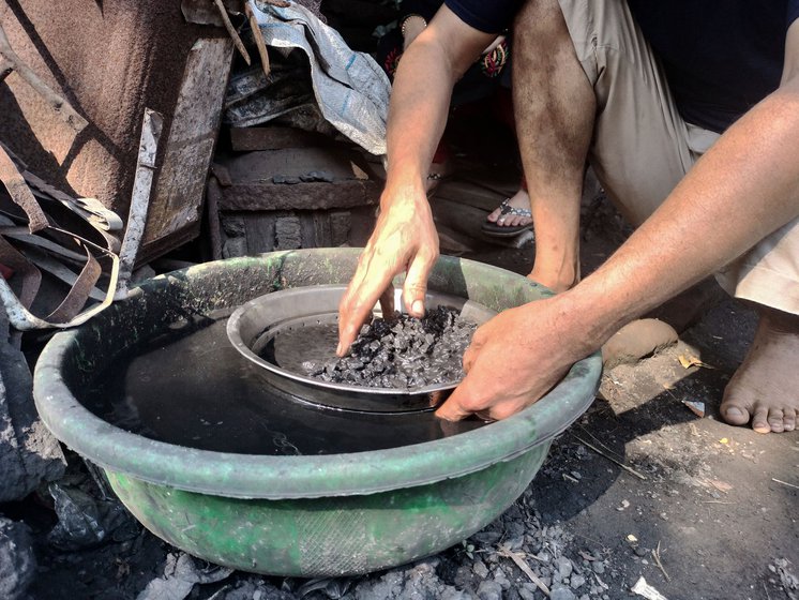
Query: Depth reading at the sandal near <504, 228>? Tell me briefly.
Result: 1.70 m, roughly.
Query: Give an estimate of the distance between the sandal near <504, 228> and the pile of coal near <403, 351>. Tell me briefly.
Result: I get 0.62 m.
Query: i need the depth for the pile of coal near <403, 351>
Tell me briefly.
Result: Around 1.13 m.
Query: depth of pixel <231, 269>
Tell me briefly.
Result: Roughly 1.24 m.
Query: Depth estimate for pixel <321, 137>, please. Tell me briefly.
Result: 1.59 m, roughly.
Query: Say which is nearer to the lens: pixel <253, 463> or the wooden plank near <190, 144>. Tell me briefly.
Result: It's pixel <253, 463>.
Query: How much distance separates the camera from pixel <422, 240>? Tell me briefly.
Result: Around 1.06 m.
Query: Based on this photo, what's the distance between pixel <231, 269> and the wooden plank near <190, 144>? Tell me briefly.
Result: About 0.23 m apart.
